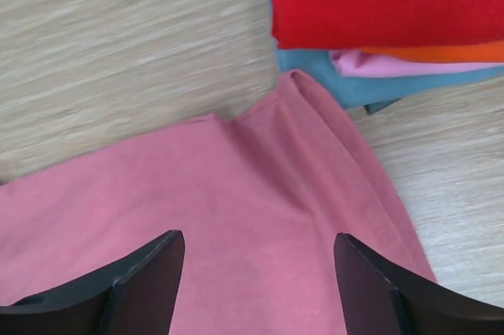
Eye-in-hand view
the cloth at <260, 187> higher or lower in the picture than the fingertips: higher
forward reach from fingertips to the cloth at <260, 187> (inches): 4.4
